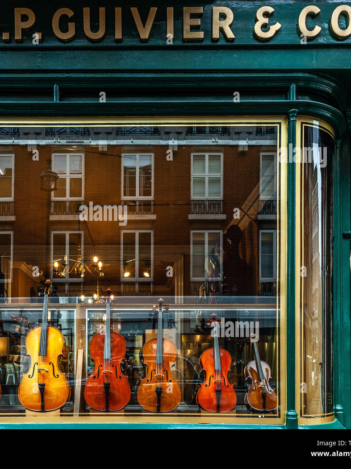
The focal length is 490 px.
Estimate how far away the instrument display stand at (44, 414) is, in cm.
514.5
